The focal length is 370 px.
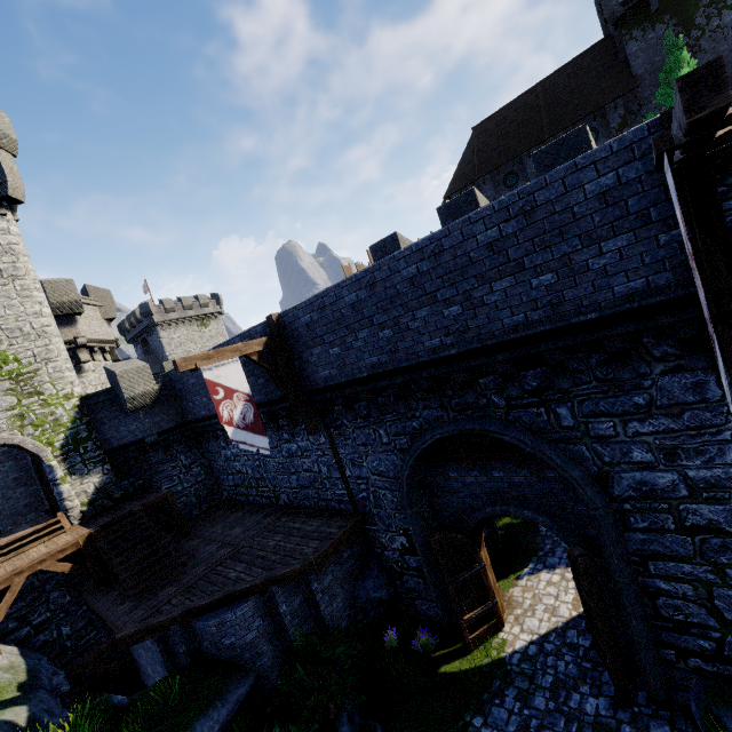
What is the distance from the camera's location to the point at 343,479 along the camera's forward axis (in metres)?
12.3

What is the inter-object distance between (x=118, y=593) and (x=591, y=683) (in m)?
14.1

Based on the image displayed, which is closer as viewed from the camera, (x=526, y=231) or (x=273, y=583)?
(x=526, y=231)

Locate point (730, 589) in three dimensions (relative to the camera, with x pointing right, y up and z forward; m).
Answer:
(6.50, -3.99, 6.53)

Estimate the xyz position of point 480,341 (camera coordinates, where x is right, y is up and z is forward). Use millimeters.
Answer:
(2405, 514, 7656)

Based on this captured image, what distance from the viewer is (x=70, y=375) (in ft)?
52.3

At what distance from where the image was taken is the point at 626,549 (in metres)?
7.33

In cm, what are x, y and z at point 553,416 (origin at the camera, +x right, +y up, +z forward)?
(390, -106, 763)

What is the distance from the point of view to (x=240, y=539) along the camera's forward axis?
516 inches

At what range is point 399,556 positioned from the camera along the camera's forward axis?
38.1ft

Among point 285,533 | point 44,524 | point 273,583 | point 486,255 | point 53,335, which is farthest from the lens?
point 53,335

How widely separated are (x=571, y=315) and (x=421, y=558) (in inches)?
317

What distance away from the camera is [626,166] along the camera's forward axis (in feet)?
18.2

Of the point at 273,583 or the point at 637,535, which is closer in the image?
the point at 637,535

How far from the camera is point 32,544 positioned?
13.4m

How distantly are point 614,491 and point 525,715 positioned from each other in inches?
228

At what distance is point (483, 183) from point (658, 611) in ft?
110

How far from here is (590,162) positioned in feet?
19.0

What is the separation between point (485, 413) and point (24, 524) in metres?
19.7

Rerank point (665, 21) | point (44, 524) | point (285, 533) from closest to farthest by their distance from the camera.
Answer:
1. point (285, 533)
2. point (44, 524)
3. point (665, 21)

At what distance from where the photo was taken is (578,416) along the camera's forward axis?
7.34 m

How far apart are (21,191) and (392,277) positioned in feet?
59.1

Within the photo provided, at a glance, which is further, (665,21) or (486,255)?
(665,21)
